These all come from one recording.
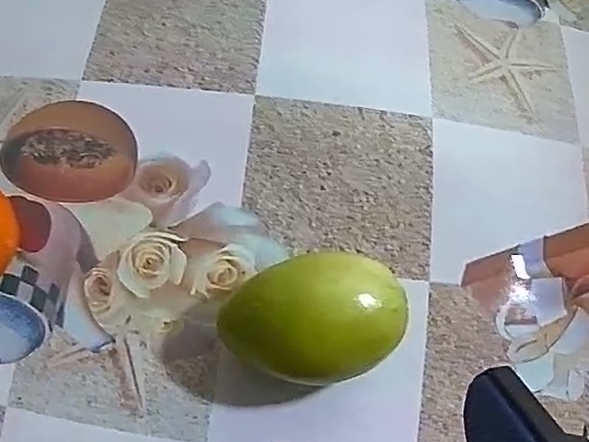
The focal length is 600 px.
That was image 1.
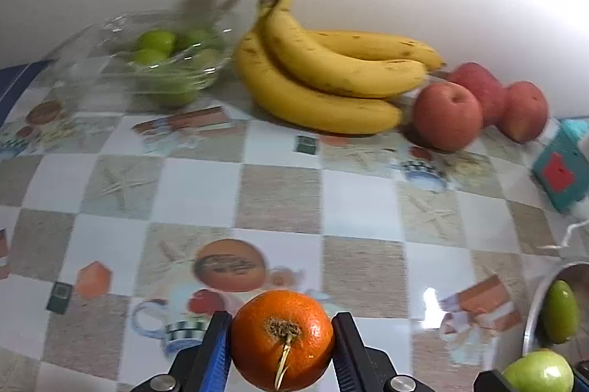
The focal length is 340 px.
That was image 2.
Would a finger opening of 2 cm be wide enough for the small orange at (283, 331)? no
